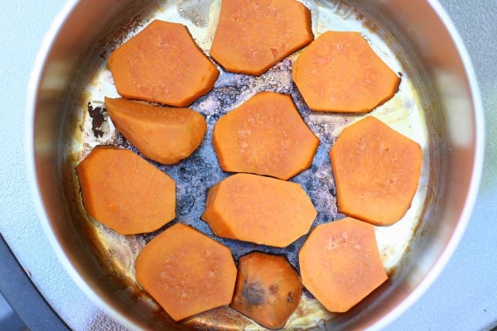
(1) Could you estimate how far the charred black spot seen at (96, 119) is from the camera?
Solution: 37.3 centimetres.
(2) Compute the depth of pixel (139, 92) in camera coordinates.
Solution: 36.5 centimetres.
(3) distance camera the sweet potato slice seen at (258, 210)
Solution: 35.6 centimetres.
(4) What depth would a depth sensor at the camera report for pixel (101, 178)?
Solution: 35.7 centimetres.
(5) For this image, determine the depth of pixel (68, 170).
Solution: 36.7 centimetres.
